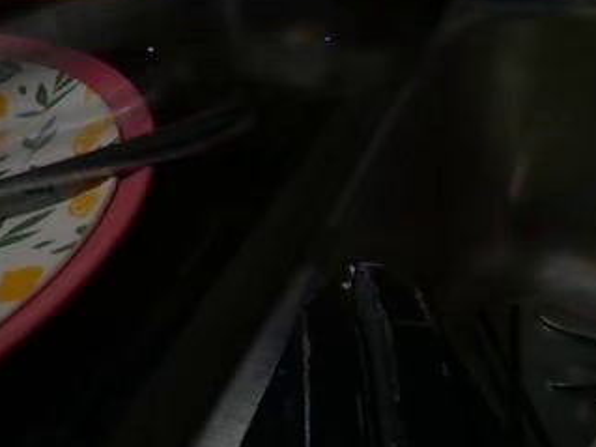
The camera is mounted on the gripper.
The spot at [413, 27] is how far from the camera?
Answer: 384 mm
Let me know the depth of the spot at [260, 352].
Answer: 215 mm
how much farther is the spot at [79, 118] compared to the spot at [114, 429]
Answer: 81 mm
Please tell me the depth of the spot at [497, 186] as seen from the camera.
Answer: 441 mm
please estimate depth for the spot at [580, 173]
Answer: 431 mm
Is the separation between the spot at [367, 206] and the camera under 100 mm? True or false?
Answer: false
